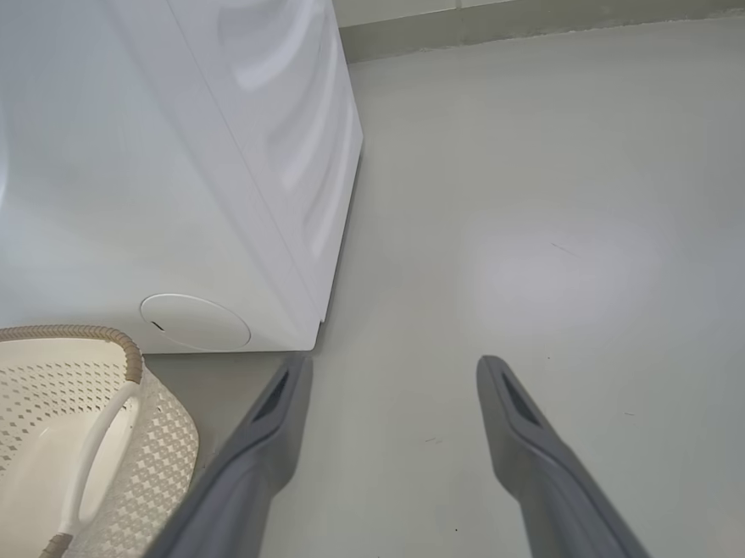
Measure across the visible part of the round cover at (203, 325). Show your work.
Actual span ≈ 10.8 cm
Opposite edges: (139, 306), (250, 340)
Span in the image = √((250 - 139)² + (340 - 306)²) = 116 px
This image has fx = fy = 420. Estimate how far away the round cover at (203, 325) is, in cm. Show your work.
Distance from the camera = focal length × actual span / span in the image = 420 × 10.8 / 116 = 39.1 cm
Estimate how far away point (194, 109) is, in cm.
25.0
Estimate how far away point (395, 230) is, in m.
0.544
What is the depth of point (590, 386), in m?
0.372
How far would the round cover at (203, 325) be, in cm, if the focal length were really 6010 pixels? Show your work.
Distance from the camera = focal length × actual span / span in the image = 6010 × 10.8 / 116 = 559.6 cm
